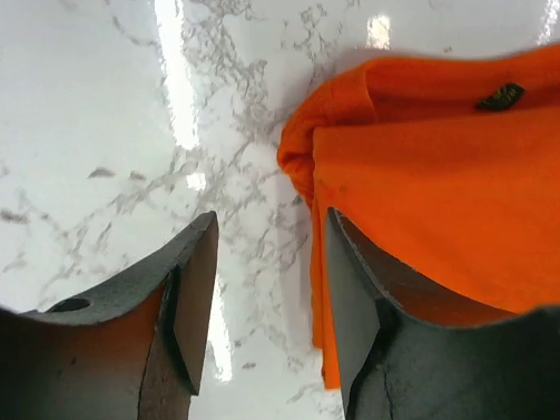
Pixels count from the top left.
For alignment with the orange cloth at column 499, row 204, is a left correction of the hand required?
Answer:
No
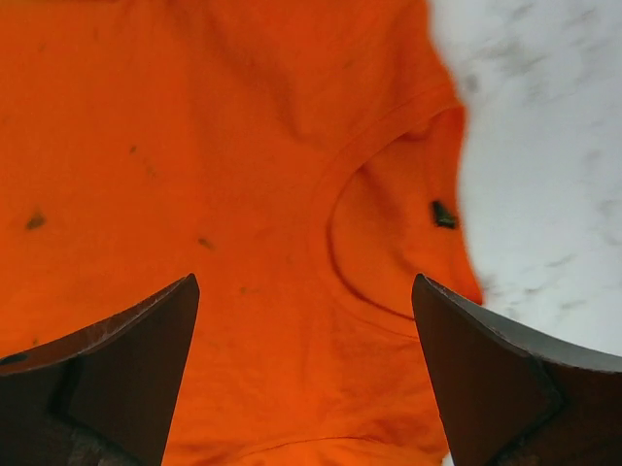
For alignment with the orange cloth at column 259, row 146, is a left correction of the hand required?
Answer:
Yes
